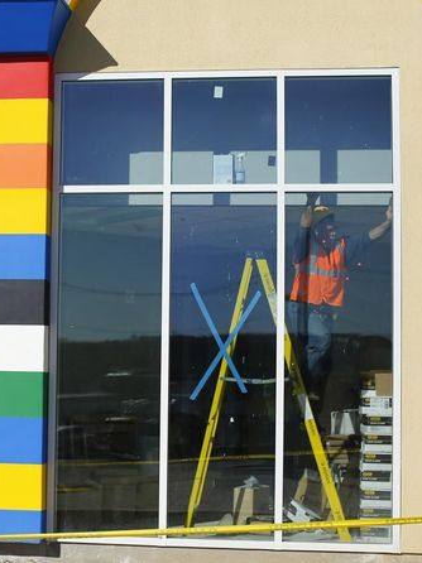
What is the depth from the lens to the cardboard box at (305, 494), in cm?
784.8
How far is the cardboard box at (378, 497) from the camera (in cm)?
779.7
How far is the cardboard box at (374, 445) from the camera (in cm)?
782.8
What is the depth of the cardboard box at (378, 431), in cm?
784.8
